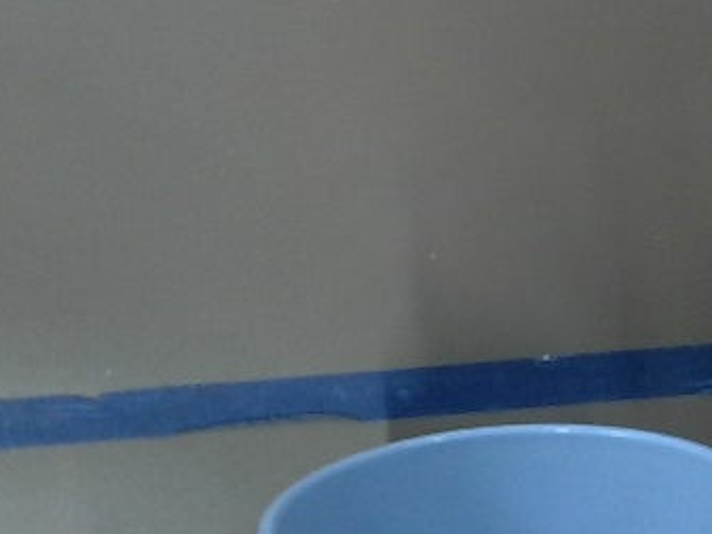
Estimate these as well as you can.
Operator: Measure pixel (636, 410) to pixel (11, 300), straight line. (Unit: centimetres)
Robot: Roughly 12.5 cm.
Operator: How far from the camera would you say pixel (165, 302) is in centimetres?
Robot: Roughly 19.8 cm.
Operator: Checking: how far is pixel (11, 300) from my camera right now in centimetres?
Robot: Roughly 20.1 cm.
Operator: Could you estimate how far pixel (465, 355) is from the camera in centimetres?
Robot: Roughly 19.2 cm.
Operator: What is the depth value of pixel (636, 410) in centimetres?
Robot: Roughly 18.9 cm.
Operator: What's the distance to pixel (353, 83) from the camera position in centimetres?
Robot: Roughly 19.3 cm.
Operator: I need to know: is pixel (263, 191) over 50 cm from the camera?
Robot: No.
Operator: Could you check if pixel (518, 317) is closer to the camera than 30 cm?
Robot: Yes.
